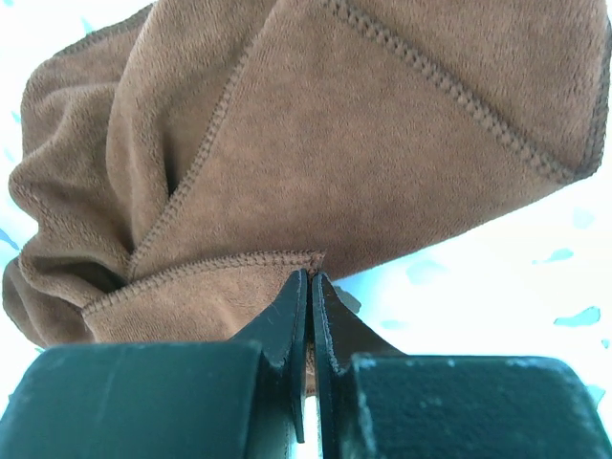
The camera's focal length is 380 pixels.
Q: What's the distance from my viewpoint to the point at (380,265)?
A: 190mm.
Q: Say the depth of the point at (406,426).
A: 30mm.
Q: distance camera the point at (124,90)
A: 168mm.
